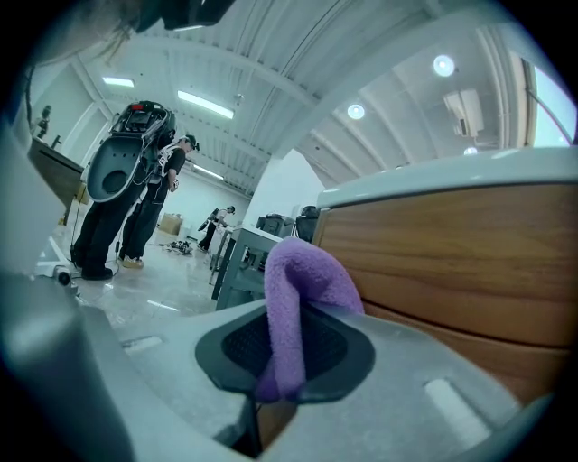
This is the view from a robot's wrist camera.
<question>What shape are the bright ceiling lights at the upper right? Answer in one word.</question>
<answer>Round</answer>
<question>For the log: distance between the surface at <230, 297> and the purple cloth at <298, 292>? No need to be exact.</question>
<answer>1.2 meters</answer>
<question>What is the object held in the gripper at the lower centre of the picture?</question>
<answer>It is a soft, fuzzy purple cloth.</answer>
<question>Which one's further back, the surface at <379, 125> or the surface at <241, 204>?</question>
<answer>the surface at <241, 204></answer>
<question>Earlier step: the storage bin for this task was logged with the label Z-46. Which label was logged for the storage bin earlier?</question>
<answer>The storage bin was logged with the label Z-46.</answer>
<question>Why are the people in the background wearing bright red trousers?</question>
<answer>They aren't; their trousers are black.</answer>
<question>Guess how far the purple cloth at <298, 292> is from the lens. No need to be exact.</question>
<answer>0.1 meters</answer>
